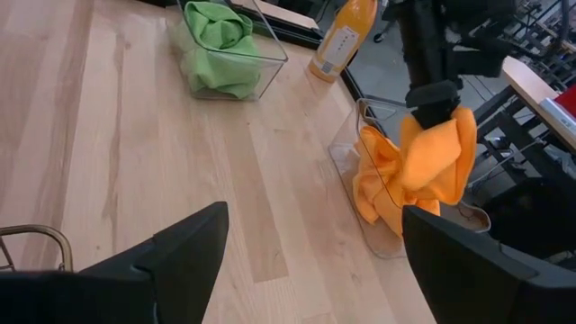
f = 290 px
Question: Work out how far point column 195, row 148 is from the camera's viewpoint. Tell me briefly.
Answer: Roughly 409 mm.

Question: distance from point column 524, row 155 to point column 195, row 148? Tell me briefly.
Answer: Just about 2496 mm.

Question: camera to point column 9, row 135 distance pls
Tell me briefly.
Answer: Estimated at 311 mm.

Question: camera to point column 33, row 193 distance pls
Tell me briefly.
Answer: I'd estimate 289 mm.

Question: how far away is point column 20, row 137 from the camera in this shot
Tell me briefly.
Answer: Point column 20, row 137 sits about 315 mm away.

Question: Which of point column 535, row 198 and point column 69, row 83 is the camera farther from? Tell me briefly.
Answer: Point column 535, row 198 lies farther out.

